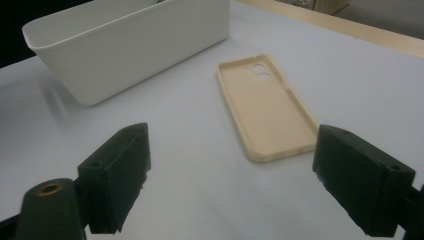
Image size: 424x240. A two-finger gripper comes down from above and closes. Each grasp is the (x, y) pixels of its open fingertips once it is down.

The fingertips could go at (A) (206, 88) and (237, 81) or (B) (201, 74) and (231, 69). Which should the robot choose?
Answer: A

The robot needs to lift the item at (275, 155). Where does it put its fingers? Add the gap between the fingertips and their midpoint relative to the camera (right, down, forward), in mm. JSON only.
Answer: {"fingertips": [[217, 106], [239, 101]], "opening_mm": 29, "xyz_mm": [21, -20, 270]}

